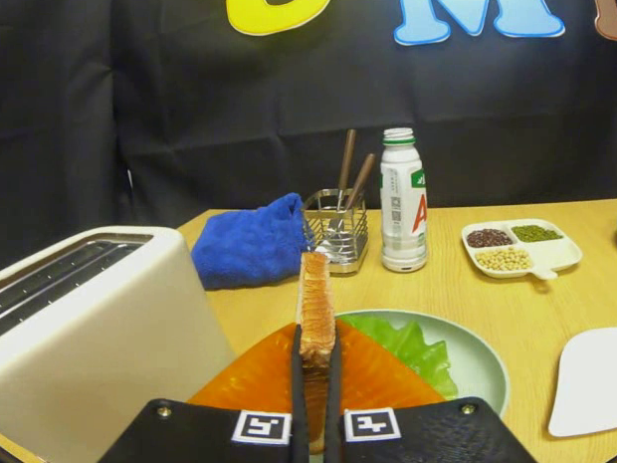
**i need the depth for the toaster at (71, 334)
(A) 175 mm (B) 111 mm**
B

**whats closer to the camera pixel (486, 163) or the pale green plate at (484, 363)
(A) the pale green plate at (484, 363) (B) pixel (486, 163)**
A

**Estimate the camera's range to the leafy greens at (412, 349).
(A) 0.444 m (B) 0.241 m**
B

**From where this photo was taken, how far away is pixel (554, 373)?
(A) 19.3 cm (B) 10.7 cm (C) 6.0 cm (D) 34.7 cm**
A

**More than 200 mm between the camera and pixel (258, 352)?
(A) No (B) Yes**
A

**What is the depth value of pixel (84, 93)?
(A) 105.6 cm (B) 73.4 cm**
B

